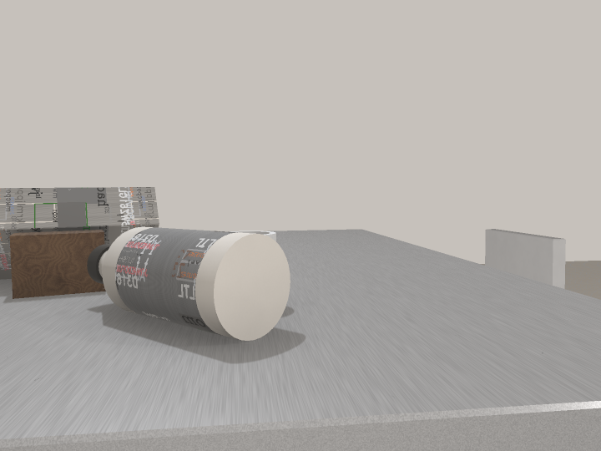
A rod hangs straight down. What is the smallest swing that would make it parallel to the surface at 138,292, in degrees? 14°
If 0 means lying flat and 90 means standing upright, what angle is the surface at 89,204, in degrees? 57°
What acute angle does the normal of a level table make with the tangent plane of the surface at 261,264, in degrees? 0°
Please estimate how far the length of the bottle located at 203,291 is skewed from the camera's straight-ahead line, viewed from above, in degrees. 50°
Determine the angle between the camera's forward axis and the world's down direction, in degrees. 86°
